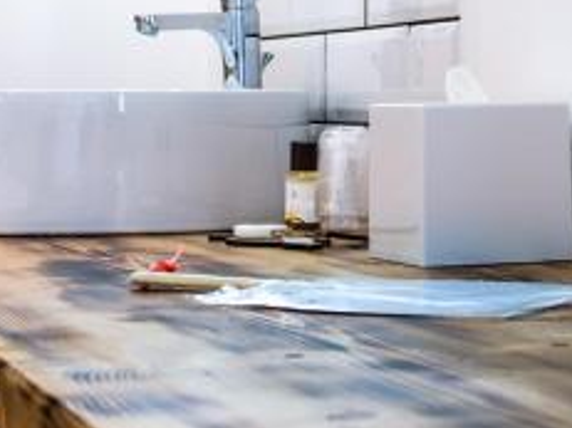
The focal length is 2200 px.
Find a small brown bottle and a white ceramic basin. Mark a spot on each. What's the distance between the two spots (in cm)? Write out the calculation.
Small brown bottle: pixel (303, 189), depth ≈ 189.4 cm
White ceramic basin: pixel (70, 159), depth ≈ 193.4 cm
Difference across the image ≈ 20.6 cm
Depth difference = 193.4 − 189.4 = 4.0 cm
Distance = √(difference across the image² + depth difference²) = √(20.6² + 4.0²) = 21.0 cm
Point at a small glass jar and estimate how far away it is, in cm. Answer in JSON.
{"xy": [342, 179], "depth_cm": 189.1}
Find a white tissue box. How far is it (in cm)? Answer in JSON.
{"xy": [471, 184], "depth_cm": 169.6}
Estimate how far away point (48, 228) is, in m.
1.927
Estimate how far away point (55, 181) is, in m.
1.932
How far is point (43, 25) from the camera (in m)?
2.450
